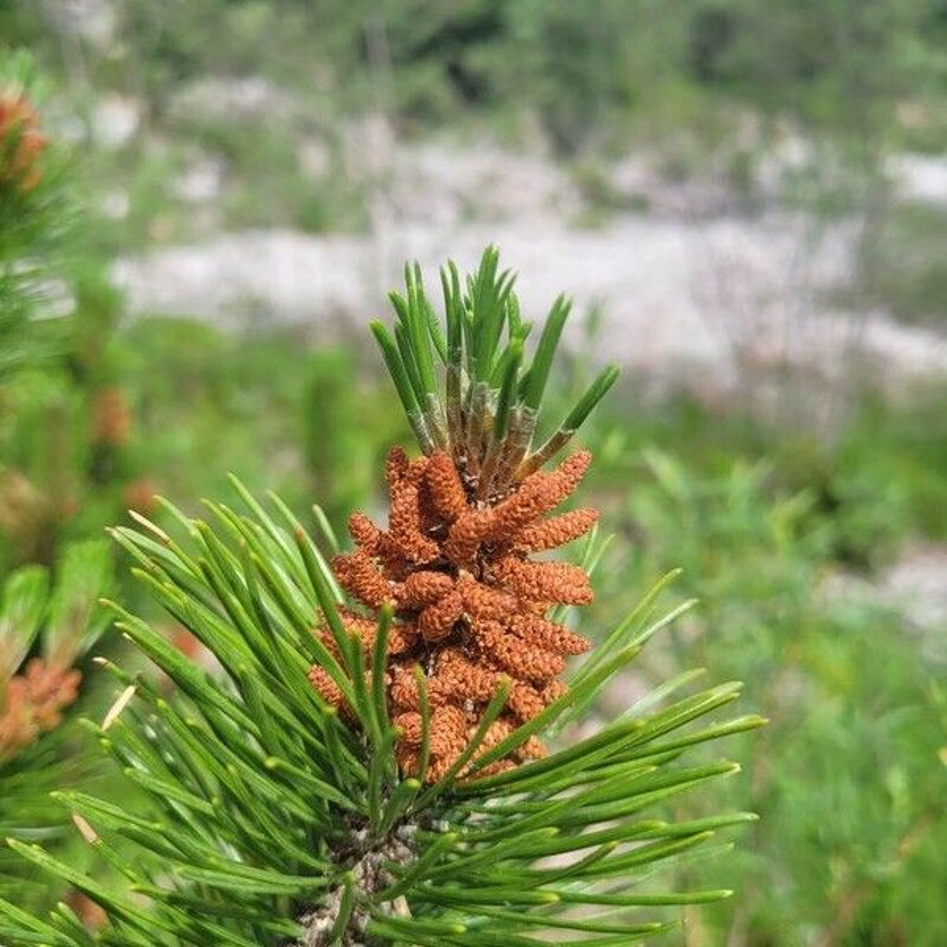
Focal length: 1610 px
what is distance of the brown pollen cone @ x=464, y=603 to the camera
[a] 0.21 metres [b] 0.44 metres
[a] 0.21 metres
how about the spot at x=502, y=436, is it farther than 0.12 metres from the camera
[a] No [b] Yes
[b] Yes
Is the camera more than 0.4 metres away from the spot at x=491, y=286?
[a] No [b] Yes
[a] No
Let me know the depth of the spot at x=488, y=570.
[a] 0.21 metres [b] 0.10 metres [c] 0.47 metres
[a] 0.21 metres
What's the depth of the spot at x=428, y=611 in this frame?
[a] 0.42 metres [b] 0.21 metres
[b] 0.21 metres
Calculate the distance from the brown pollen cone @ x=464, y=603 to the spot at x=502, y=436. [meters] Roughly is fine.
0.02 metres
